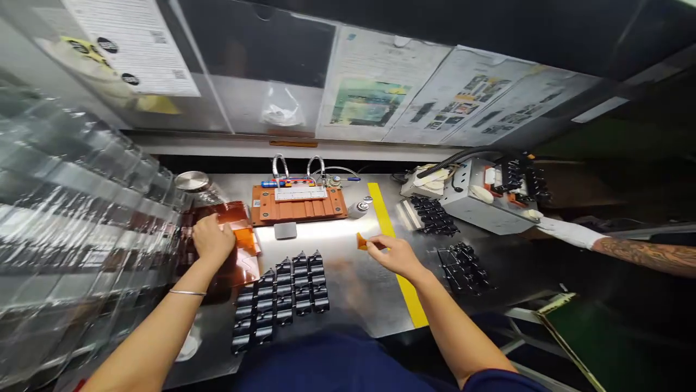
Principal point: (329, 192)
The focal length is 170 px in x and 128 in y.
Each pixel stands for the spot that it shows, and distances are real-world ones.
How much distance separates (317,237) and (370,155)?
41.8cm

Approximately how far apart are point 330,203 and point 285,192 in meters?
0.154

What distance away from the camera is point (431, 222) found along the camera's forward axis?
63.8 cm

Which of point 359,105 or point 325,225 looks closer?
point 359,105

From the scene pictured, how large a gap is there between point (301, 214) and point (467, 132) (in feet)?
2.074

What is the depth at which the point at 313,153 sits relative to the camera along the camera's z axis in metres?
0.567

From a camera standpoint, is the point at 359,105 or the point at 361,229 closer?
the point at 359,105

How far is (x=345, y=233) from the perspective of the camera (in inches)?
24.26

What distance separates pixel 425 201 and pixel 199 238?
0.739 m

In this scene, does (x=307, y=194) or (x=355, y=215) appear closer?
(x=307, y=194)

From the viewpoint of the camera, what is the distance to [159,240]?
1.341 ft

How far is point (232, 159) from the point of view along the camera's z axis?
1.431m

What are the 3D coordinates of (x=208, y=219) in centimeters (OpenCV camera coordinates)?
(-28.5, 8.3, 40.1)

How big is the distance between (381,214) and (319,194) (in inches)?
11.18

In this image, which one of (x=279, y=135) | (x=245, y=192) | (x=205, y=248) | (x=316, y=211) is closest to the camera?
(x=205, y=248)

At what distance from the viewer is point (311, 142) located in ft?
1.724

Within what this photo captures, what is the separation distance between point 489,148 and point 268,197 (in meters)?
0.846

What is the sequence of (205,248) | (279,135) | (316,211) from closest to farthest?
(205,248)
(279,135)
(316,211)

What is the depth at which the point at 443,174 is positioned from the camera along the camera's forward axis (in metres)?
0.699

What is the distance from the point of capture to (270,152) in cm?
53.5

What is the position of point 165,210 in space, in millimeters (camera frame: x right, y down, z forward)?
(-419, 58, 436)

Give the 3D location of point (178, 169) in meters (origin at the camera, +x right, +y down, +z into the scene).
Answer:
(-1.456, -0.299, 1.648)

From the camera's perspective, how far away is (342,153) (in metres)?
0.580
